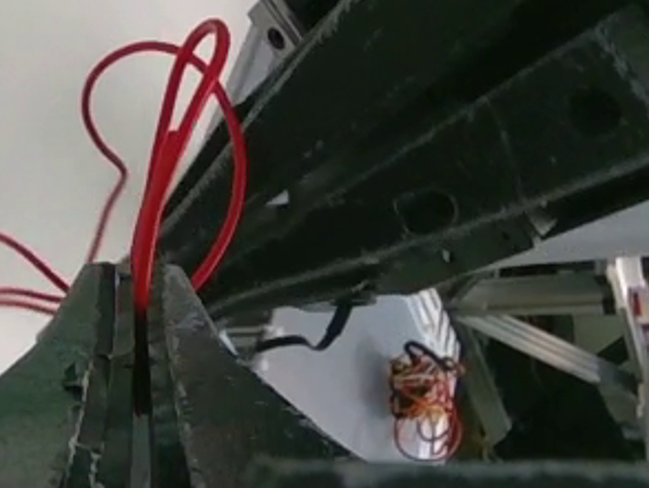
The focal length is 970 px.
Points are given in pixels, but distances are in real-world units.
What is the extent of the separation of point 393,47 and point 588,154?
36 mm

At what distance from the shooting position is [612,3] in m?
0.158

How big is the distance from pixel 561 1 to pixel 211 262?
75 mm

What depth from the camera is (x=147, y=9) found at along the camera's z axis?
0.620 meters

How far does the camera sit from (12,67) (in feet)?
1.596

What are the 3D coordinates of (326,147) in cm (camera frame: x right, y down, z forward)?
(0.0, -1.8, 17.8)

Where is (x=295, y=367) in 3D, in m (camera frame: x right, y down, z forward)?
(-0.026, 0.098, 0.794)

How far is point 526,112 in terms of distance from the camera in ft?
0.534

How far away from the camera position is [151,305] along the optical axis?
0.120 meters

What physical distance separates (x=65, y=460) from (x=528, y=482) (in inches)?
1.87

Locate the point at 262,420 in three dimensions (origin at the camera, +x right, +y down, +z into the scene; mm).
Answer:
(-6, 15, 87)

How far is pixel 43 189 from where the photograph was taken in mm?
504

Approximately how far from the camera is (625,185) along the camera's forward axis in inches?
7.63

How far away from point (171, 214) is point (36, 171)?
32.8 cm

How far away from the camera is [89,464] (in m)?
0.074

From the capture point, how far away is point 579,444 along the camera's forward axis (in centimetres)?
357.0
